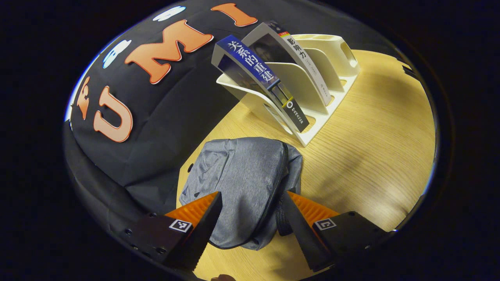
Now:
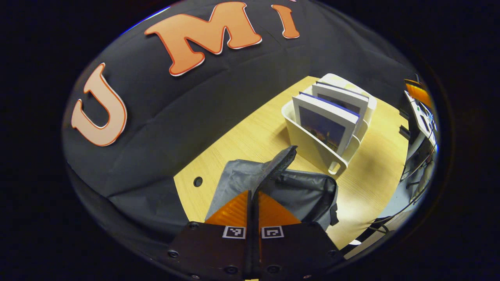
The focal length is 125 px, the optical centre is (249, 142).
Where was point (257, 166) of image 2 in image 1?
[222, 143]
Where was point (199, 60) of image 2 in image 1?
[167, 69]
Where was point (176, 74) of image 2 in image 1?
[155, 82]
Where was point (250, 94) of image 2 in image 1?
hidden
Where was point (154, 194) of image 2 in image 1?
[165, 184]
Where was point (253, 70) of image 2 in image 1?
hidden
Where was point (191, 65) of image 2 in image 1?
[163, 74]
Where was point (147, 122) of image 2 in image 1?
[146, 120]
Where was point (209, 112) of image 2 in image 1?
[191, 104]
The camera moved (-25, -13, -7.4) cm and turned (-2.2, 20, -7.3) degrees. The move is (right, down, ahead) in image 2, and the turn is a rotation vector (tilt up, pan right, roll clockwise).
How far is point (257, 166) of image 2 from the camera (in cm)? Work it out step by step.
Match in image 1: (222, 143)
Lens distortion: small
Corrected for the turn = (222, 143) rotated by (2.2, -20, 7.3) degrees = (171, 131)
Shift in x = 171 - 257 = -86 px
Pixels from centre = 171 - 249 = -78 px
Depth = (focal length * move right - pixels from centre * move ahead) / shift = (125 * (-25) - (-78) * (-7.4)) / (-86) = (-3125 - 577.2) / (-86) = -3702.2 / (-86) = 43.0 cm
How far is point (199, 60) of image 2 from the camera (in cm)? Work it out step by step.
Match in image 1: (167, 69)
Lens distortion: too large to triangulate
Estimated depth ≈ 29.2 cm
